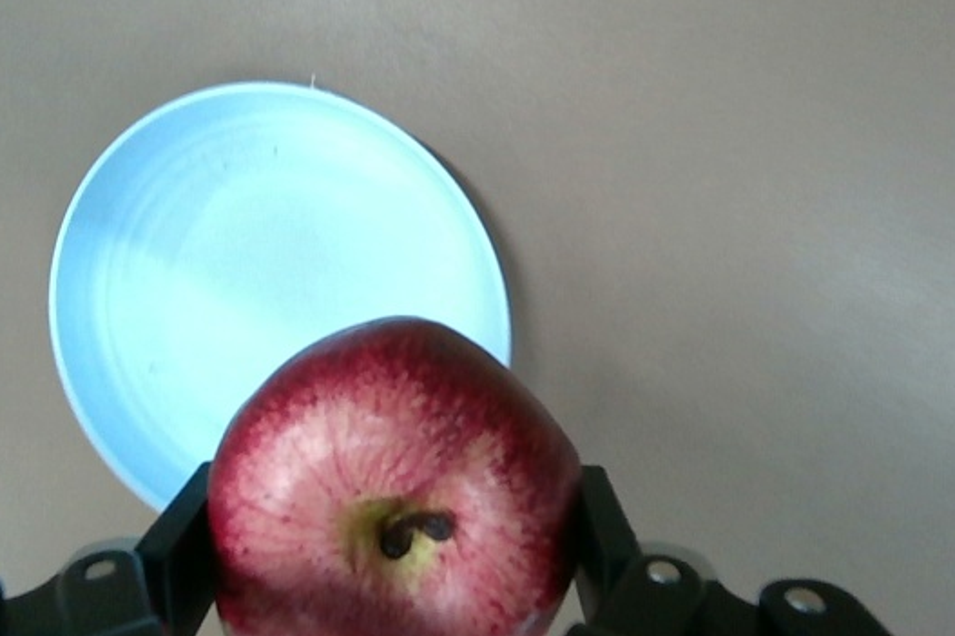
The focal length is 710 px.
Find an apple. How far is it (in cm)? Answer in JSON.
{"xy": [394, 486], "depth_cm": 12.0}
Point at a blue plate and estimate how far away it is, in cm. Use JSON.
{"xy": [261, 216], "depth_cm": 30.3}
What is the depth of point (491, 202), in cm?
29.3
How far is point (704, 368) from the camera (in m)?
0.291
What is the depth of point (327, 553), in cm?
11.9
